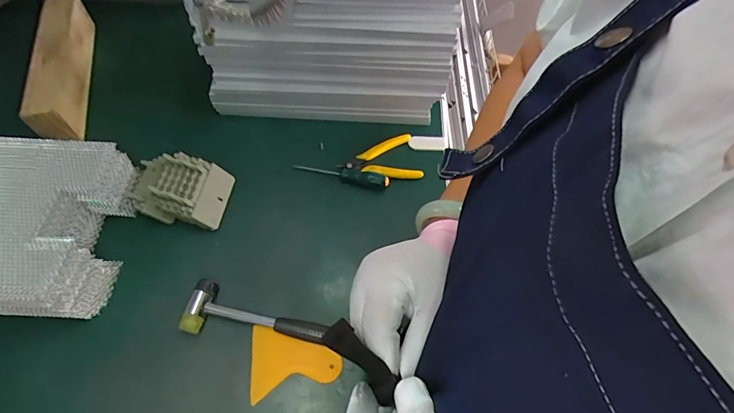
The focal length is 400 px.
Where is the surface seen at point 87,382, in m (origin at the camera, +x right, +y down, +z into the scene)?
(-0.301, 0.189, 0.428)

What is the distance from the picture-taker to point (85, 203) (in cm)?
49.7

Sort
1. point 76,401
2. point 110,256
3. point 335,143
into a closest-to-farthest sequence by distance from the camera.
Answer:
point 76,401, point 110,256, point 335,143

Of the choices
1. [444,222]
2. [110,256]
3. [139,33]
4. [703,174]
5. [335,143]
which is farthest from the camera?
[139,33]

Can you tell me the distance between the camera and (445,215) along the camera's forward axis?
1.014ft

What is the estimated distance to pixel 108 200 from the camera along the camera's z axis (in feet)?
1.665

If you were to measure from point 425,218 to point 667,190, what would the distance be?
0.199m

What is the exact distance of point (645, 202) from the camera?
5.31 inches

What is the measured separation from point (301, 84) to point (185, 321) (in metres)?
0.343

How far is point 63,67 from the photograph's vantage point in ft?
1.970

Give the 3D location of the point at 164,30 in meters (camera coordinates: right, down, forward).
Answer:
(-0.355, -0.309, 0.699)

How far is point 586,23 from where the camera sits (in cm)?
22.9

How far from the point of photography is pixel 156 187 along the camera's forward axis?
512 millimetres

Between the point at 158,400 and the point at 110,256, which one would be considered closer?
the point at 158,400

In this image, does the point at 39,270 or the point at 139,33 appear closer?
the point at 39,270

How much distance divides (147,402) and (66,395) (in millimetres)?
83

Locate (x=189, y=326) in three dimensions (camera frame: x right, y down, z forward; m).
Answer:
(-0.200, 0.135, 0.449)

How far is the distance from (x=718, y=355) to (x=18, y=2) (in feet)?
3.576

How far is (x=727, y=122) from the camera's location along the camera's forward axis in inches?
4.94

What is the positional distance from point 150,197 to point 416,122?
39.7cm

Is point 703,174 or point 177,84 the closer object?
point 703,174

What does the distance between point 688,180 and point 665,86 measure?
41 millimetres

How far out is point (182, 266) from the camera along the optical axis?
1.652ft
